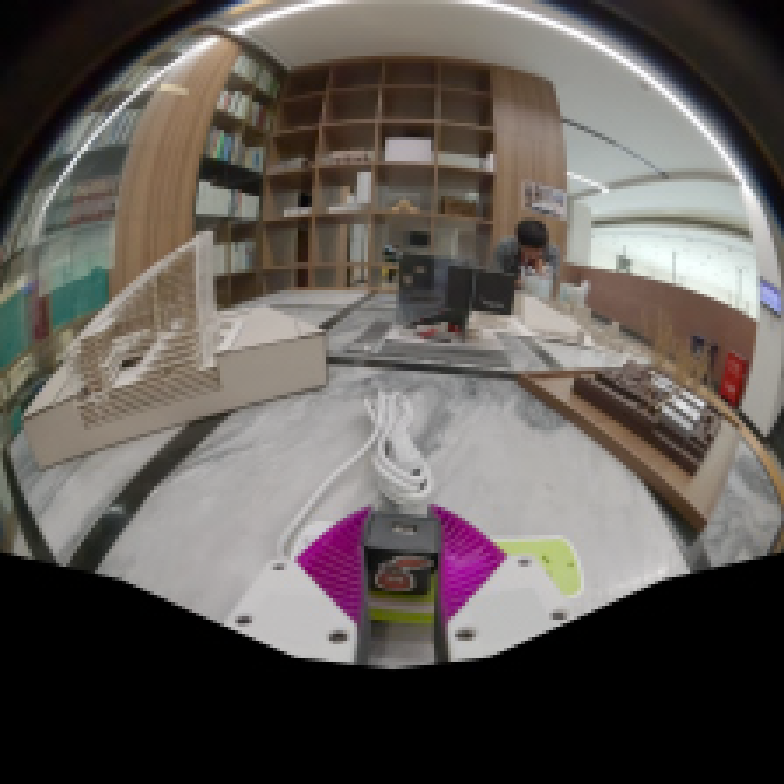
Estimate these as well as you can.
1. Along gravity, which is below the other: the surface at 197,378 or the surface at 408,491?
surface at 408,491
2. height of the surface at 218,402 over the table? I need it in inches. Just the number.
0.7
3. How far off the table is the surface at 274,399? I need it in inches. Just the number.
0.0
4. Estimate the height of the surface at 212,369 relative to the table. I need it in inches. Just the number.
2.7
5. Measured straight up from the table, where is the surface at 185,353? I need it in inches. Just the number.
3.8
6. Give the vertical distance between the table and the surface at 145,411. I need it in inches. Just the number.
1.4
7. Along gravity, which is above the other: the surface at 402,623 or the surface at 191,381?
surface at 191,381
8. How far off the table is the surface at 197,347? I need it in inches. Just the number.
4.0
